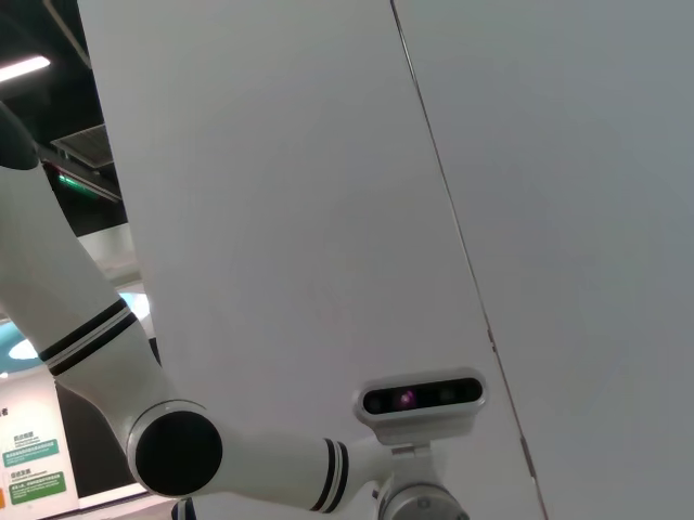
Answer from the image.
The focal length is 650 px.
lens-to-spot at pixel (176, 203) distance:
85.9 centimeters.
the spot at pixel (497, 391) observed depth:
80.0 centimeters.
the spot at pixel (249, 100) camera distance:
87.0 centimeters.
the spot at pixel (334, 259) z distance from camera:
83.5 centimeters.
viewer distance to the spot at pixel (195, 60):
88.3 centimeters.
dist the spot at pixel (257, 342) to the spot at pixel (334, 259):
14.3 centimeters.
